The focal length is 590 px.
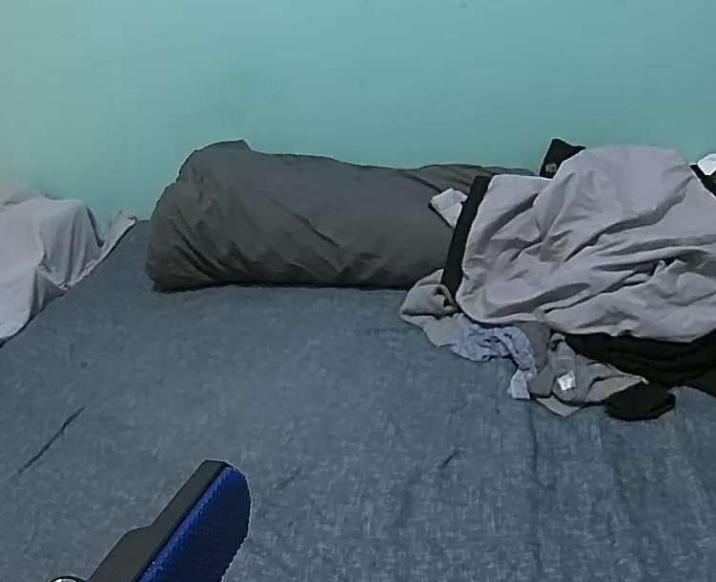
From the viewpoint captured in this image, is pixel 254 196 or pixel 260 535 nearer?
pixel 260 535

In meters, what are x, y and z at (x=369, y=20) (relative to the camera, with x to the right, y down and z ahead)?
(0.005, -0.559, 1.141)

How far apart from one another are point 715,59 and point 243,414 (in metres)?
1.095

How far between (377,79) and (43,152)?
83.8 centimetres

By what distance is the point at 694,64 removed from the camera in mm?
988

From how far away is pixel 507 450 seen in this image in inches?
27.16

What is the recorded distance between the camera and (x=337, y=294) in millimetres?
1123

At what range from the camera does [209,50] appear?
1.190 meters

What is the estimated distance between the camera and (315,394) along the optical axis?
0.838 meters

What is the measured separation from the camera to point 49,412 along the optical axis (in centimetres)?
79.3

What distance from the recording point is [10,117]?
1.248m

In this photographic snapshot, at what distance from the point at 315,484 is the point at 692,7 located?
43.09 inches

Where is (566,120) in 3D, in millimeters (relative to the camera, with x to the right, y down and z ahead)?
(426, -362, 1143)

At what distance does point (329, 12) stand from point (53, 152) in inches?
29.33

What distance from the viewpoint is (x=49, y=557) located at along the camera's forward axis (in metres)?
0.542

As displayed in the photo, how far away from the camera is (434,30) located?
1127mm

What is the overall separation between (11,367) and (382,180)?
81.4cm

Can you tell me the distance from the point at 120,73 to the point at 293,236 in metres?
0.592

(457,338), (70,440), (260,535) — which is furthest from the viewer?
(457,338)

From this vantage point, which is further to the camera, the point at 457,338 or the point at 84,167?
the point at 84,167

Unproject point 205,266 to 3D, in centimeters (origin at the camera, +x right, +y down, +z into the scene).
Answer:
(-30.7, -4.7, 115.1)

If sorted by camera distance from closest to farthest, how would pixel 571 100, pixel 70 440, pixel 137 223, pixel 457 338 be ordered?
pixel 70 440, pixel 457 338, pixel 571 100, pixel 137 223

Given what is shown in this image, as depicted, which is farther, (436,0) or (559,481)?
(436,0)
